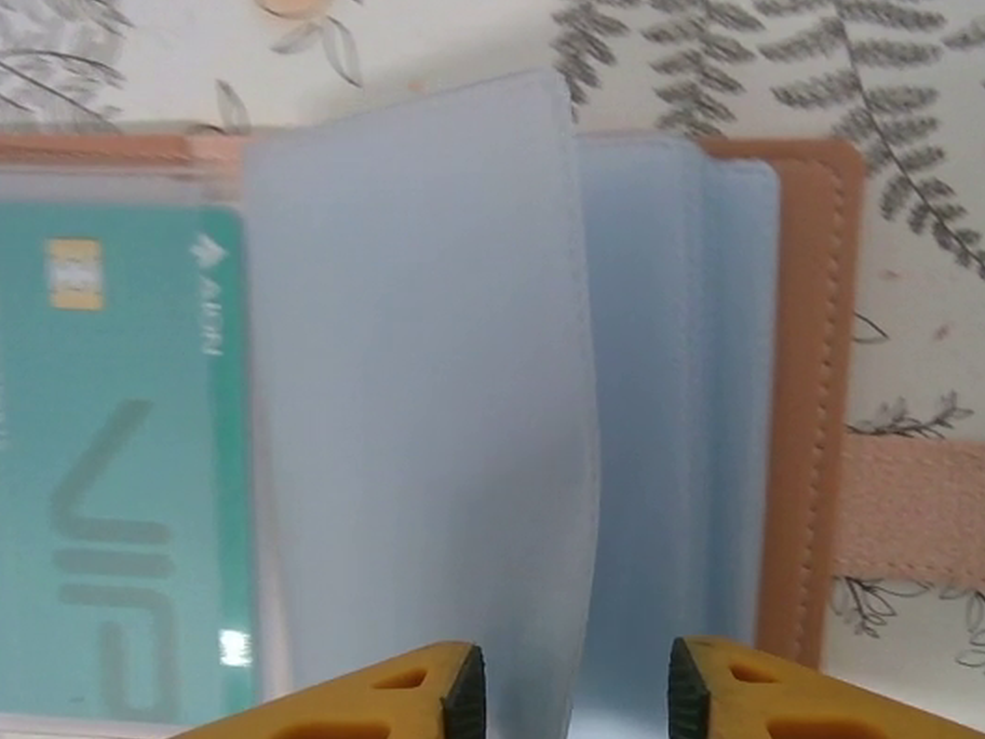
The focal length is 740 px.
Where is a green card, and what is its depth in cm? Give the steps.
Pixel: (125, 447)
Opposite edges: (118, 172), (118, 719)
Size in the image = 719 - 172 = 547 px
Actual size ~ 9.5 cm
Distance from the camera = focal length * actual size / size in the image = 740 * 9.5 / 547 = 12.9 cm
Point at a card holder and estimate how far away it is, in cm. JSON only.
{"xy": [809, 375], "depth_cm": 10.7}
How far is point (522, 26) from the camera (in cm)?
10.8
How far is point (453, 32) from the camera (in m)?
0.109
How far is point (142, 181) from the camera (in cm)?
11.8
